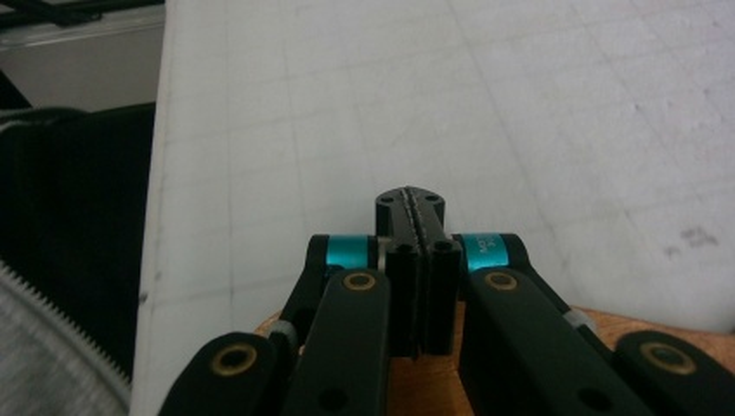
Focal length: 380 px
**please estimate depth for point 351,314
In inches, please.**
2.2 inches

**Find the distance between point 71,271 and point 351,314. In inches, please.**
7.9 inches

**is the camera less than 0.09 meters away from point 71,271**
No

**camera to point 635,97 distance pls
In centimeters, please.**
12.9 centimeters

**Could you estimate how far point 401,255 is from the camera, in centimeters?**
7.0 centimeters

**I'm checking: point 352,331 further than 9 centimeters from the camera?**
No

